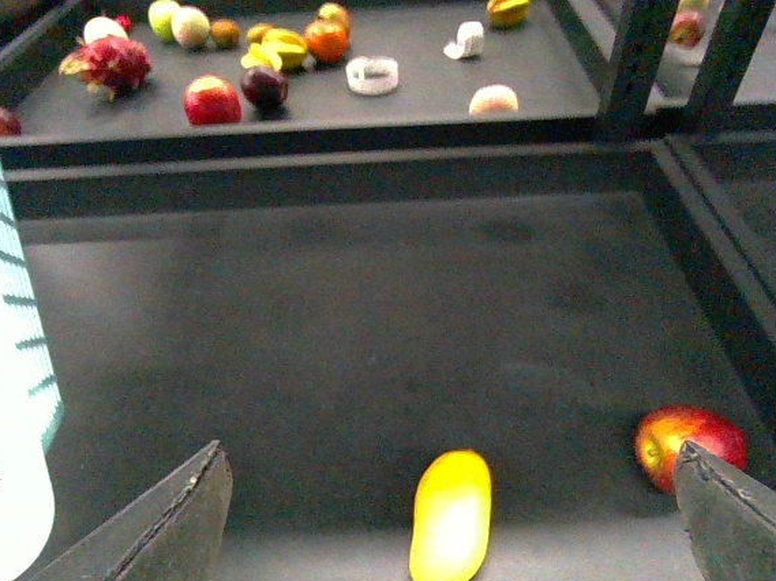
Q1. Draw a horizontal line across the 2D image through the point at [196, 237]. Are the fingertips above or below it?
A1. below

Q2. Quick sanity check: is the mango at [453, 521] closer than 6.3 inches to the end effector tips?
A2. no

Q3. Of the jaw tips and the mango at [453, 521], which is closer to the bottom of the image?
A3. the mango at [453, 521]

